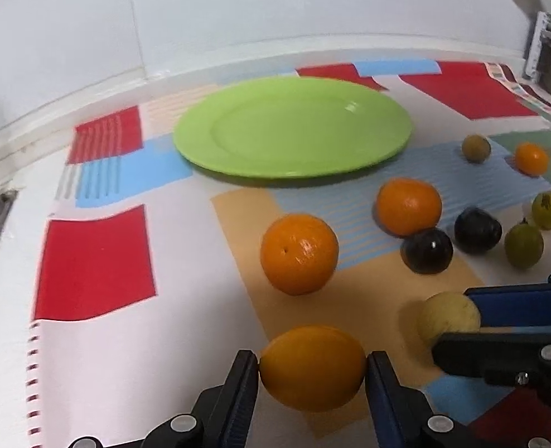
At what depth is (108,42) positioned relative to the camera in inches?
13.30

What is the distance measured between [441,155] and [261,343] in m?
0.23

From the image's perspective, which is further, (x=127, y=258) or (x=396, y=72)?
(x=396, y=72)

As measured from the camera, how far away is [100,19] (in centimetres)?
31.5

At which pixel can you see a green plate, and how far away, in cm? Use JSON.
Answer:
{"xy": [292, 125], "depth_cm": 32.2}

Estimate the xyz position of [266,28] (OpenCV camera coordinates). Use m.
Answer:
(-0.018, -0.258, 0.399)

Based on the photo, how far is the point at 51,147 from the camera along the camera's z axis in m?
0.37

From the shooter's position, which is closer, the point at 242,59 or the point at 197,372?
the point at 197,372

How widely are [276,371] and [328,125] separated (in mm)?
259

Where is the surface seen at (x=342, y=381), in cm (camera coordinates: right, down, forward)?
(2.1, 5.1, 10.2)

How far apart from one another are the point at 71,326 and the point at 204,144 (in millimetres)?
180

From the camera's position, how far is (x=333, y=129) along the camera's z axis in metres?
0.31

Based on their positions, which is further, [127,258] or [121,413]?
[127,258]

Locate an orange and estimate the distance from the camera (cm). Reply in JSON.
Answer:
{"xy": [312, 369], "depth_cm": 10.2}

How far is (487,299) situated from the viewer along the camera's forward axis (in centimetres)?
12.2

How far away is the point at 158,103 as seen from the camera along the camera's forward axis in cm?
38.4

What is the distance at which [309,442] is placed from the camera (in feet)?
0.39

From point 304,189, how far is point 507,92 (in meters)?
0.46

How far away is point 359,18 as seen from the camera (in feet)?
1.38
